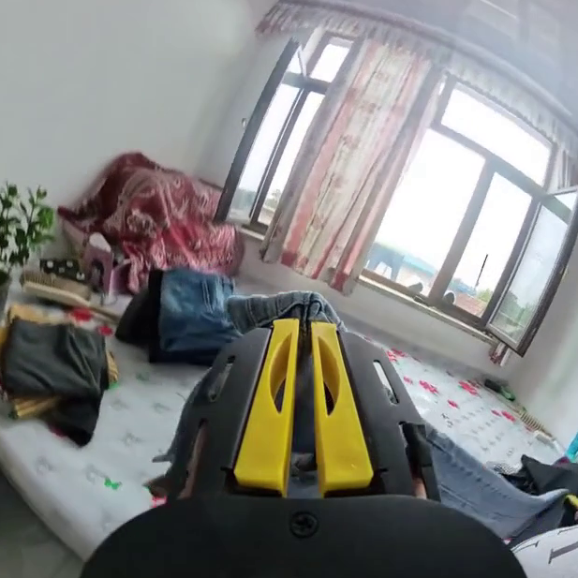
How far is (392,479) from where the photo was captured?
0.053 meters

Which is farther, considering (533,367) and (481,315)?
(481,315)

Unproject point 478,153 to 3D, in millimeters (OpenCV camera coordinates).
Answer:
(1942, -1508, 2148)

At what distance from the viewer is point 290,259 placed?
93.29 inches

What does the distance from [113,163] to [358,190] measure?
1886 millimetres

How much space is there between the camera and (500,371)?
6.697 ft

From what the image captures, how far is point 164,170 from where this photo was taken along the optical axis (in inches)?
64.52

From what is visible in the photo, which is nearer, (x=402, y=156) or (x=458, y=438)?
(x=458, y=438)

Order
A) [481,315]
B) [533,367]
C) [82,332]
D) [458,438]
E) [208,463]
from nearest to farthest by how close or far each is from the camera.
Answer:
[208,463] < [82,332] < [458,438] < [533,367] < [481,315]

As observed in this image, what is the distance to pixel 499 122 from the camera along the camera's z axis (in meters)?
2.005

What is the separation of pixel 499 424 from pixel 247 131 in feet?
9.502

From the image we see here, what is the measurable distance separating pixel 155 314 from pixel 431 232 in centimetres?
252.2

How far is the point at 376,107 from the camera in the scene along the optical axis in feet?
6.576

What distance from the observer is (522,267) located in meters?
2.084

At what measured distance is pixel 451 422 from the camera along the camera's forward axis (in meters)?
1.181

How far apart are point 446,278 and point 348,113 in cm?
186.2

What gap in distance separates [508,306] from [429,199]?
137.9cm

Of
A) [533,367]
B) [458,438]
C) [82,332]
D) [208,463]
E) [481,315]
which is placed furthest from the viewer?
[481,315]

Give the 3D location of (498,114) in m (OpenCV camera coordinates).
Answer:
(2.253, -2.048, 1.993)

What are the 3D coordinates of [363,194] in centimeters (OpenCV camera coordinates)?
(62.2, -81.8, 212.6)

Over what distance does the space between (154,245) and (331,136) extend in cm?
175.4

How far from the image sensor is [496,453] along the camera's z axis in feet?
3.112

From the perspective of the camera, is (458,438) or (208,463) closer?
(208,463)
